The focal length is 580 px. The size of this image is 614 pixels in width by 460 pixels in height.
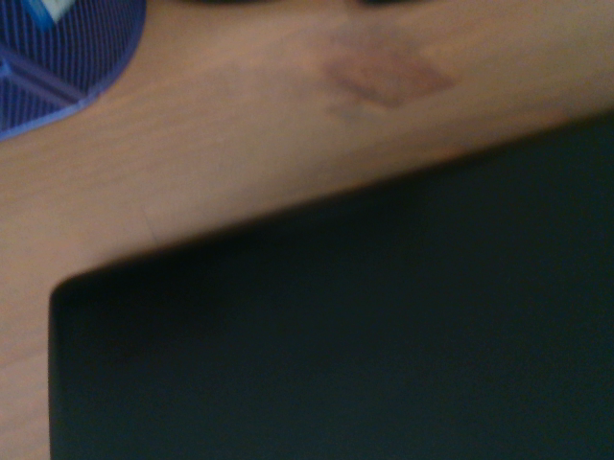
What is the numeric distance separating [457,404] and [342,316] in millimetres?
51

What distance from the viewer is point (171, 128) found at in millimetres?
251

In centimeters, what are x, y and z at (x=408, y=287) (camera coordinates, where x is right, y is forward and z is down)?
(3.8, 21.9, 2.4)

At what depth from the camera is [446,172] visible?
0.738ft

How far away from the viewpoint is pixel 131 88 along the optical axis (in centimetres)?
25.2

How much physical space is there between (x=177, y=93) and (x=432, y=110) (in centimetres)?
11.0

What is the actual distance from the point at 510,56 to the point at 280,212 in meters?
0.121

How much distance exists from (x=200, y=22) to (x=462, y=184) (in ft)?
0.431

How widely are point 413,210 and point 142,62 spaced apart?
5.20 inches

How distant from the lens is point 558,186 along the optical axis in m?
0.223

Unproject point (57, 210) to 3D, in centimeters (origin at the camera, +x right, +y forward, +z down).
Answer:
(-10.7, 25.0, -0.6)

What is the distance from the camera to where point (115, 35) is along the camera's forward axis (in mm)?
233

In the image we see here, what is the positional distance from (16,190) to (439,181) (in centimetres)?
17.6

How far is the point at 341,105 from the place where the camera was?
252mm

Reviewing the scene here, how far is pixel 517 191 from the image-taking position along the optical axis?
22.3cm

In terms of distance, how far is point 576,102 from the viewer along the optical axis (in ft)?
0.826

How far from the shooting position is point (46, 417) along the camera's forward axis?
24.6 cm

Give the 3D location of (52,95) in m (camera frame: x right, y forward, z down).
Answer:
(-0.099, 0.228, -0.050)
